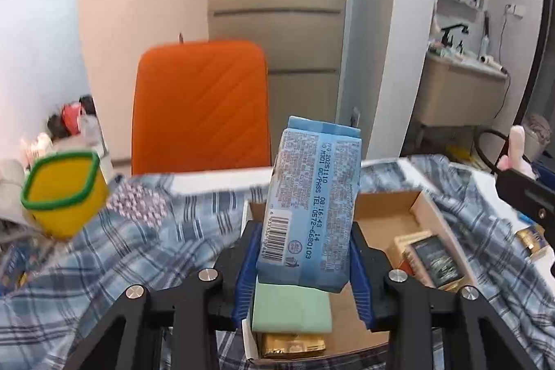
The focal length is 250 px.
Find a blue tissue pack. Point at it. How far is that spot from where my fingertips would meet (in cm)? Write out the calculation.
Where the fingertips would meet: pixel (299, 228), depth ≈ 13.1 cm
Blue tissue pack: pixel (315, 180), depth ≈ 10.5 cm
Forward = object depth - fingertip depth = 10.5 - 13.1 = -2.6 cm
Right of the fingertips ≈ 0.7 cm
Down from the fingertips ≈ -2.7 cm
Distance = √(forward² + right² + down²) = √((-2.6)² + 0.7² + (-2.7)²) = 3.8 cm
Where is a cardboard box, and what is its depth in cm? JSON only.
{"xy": [383, 215], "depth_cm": 33.4}
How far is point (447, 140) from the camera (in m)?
2.04
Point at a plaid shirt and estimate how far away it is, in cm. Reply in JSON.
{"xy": [152, 236], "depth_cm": 27.1}
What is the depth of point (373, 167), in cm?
43.3
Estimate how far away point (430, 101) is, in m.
1.26
